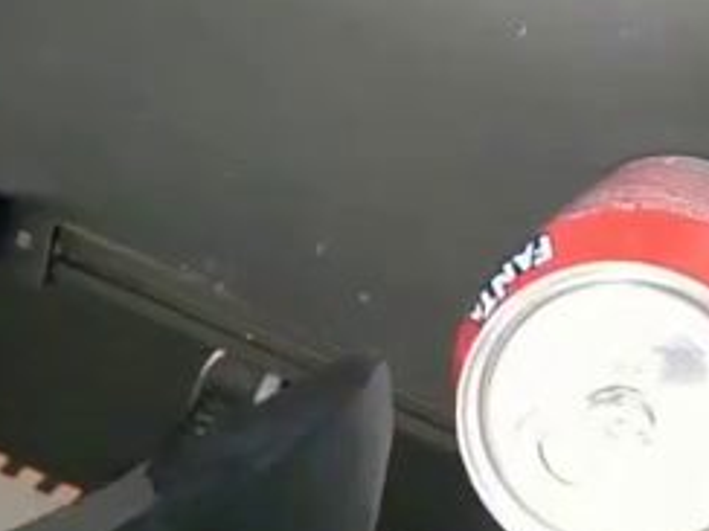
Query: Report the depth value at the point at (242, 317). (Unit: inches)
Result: 12.7
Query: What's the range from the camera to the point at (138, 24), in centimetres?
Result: 31.2
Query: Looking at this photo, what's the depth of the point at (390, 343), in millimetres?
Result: 303
